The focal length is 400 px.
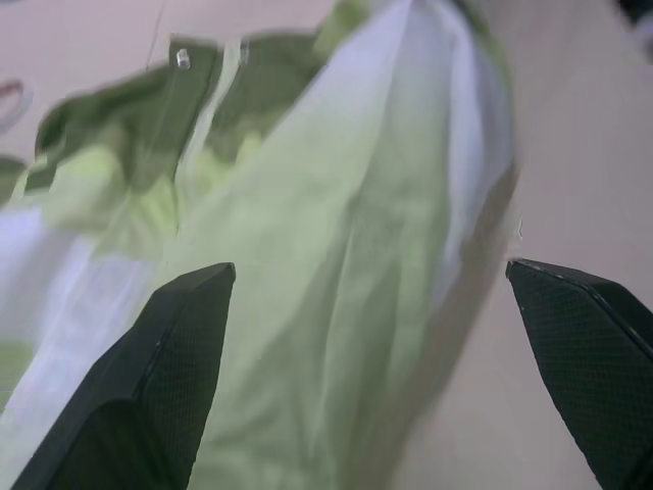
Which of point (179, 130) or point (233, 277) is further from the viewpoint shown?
point (179, 130)

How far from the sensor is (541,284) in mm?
88

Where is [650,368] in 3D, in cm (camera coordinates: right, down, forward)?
(5.0, 1.9, 6.1)

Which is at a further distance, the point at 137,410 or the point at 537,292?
the point at 537,292

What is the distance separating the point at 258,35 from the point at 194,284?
1.108 feet

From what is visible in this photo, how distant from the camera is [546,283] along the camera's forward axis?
0.09 metres

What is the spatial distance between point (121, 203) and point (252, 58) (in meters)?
0.16

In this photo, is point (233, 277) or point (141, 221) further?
point (141, 221)

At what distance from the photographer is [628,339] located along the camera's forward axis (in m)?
0.07

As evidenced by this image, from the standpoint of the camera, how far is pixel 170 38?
42.0cm

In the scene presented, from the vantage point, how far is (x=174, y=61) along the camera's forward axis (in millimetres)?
361

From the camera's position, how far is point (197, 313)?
0.08 meters

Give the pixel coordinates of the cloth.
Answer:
[337, 296]

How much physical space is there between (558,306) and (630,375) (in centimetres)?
2.1

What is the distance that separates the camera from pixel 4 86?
509mm

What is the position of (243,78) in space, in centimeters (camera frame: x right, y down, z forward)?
(-6.7, -13.7, 32.4)

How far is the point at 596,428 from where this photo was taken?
0.07 metres
